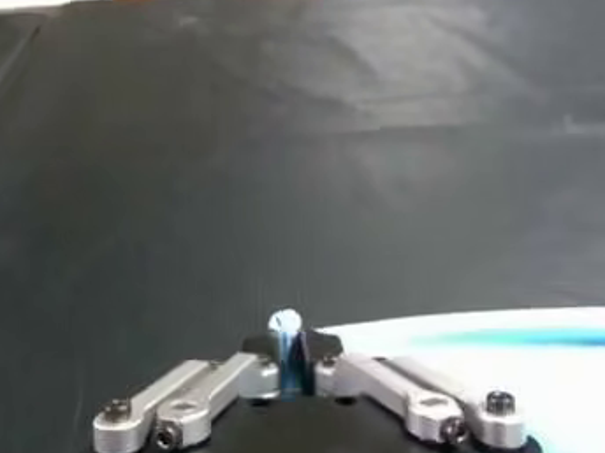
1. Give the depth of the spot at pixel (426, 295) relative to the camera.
24.9 centimeters
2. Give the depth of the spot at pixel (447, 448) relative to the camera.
15.6 centimeters
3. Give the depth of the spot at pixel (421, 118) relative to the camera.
33.6 centimeters
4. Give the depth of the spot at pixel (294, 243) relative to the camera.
27.1 centimeters
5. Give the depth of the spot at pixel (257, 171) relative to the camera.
30.7 centimeters
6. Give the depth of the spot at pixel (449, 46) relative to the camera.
39.2 centimeters
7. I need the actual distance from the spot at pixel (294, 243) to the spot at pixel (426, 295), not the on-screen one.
6.4 centimeters
